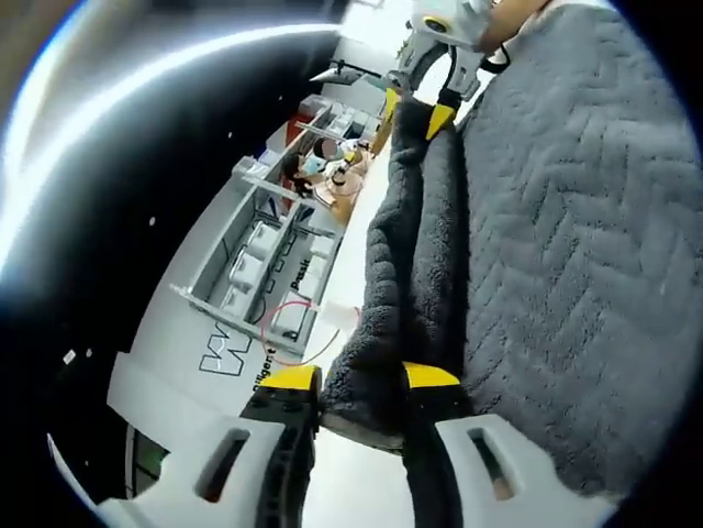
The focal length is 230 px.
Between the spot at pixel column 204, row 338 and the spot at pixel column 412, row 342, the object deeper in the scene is the spot at pixel column 204, row 338.
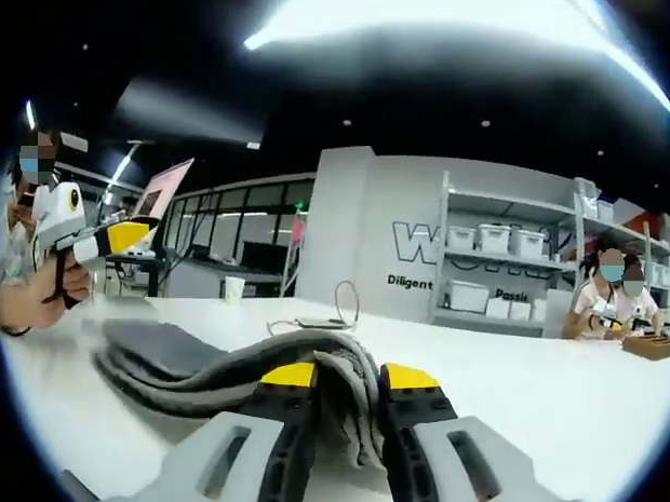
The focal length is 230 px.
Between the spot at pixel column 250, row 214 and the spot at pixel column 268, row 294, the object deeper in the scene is the spot at pixel column 250, row 214.
